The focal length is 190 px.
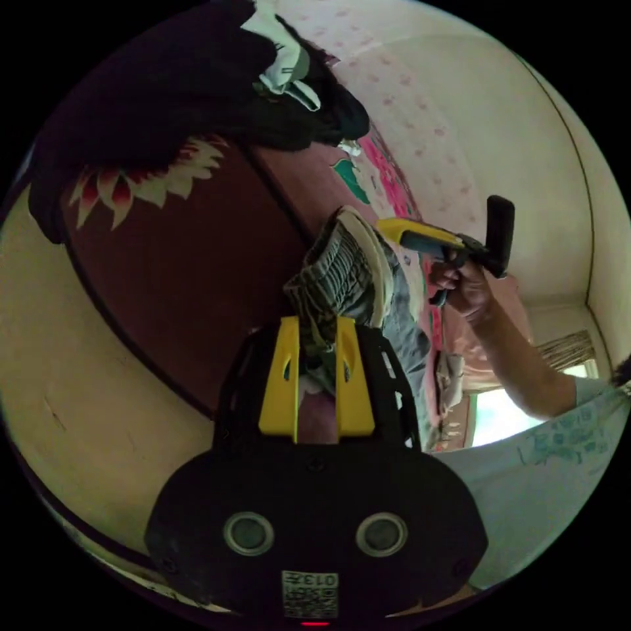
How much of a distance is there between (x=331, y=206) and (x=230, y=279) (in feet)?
1.018

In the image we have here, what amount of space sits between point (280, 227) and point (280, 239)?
0.021m

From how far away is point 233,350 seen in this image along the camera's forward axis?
0.199 meters

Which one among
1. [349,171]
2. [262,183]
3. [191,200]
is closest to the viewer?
[191,200]

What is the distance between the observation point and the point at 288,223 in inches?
10.78

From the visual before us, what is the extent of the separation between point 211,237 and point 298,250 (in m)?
0.141

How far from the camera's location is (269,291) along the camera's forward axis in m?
0.242

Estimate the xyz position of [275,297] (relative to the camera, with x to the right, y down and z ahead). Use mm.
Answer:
(-58, -33, 248)

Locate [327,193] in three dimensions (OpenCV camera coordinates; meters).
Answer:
(0.022, -0.299, 0.371)

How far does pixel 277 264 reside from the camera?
9.99 inches

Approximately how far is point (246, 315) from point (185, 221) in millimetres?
132

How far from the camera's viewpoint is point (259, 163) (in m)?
0.229

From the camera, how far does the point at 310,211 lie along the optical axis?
318 mm

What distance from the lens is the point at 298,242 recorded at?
0.286 metres

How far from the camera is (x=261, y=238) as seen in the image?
0.235 m

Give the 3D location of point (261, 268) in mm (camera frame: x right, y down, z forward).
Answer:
(-75, -71, 235)

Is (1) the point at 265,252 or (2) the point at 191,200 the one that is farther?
(1) the point at 265,252

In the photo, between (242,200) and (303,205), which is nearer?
(242,200)

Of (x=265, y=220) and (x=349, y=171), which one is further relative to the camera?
(x=349, y=171)

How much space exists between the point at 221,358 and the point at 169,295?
0.088m

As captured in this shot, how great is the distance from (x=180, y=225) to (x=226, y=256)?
2.59 inches

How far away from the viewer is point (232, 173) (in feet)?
0.636

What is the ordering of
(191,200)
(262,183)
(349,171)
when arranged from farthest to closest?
(349,171) → (262,183) → (191,200)
